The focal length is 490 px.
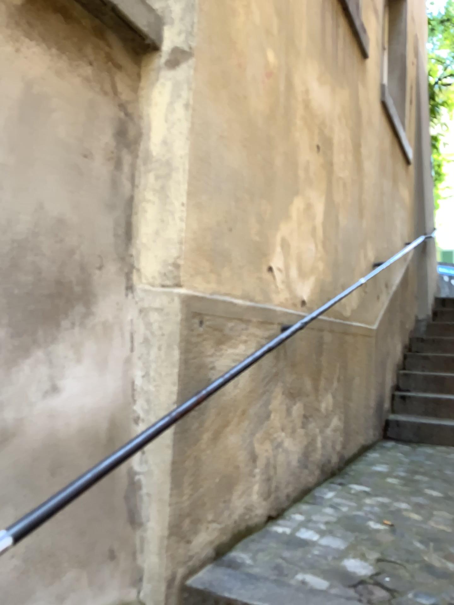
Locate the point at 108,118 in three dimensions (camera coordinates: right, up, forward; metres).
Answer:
(-0.33, 0.51, 1.37)

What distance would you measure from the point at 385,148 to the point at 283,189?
2.46 meters

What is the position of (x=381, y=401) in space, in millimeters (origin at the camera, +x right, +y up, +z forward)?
(1111, -735, 3596)

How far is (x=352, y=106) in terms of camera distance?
307cm

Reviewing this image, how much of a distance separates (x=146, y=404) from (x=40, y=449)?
320 mm

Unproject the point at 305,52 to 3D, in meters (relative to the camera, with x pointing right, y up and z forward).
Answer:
(0.36, 1.16, 2.30)

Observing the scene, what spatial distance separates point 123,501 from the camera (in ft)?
4.06

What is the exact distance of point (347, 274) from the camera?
9.56ft

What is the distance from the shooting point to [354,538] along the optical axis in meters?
1.59

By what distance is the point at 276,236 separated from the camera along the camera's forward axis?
1939mm

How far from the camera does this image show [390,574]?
1.35 m

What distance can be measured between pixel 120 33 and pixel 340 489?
1.91m

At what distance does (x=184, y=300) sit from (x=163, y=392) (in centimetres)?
25

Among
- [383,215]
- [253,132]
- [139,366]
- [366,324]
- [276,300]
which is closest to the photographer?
[139,366]

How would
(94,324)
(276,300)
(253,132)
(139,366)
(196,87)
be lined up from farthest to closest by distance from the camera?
(276,300), (253,132), (196,87), (139,366), (94,324)

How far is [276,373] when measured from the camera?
188cm

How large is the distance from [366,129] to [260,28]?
179cm

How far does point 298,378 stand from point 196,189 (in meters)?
0.99

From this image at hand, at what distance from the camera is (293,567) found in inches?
54.2

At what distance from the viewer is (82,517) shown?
112cm

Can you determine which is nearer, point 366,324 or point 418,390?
point 366,324

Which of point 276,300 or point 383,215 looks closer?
point 276,300

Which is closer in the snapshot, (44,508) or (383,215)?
(44,508)
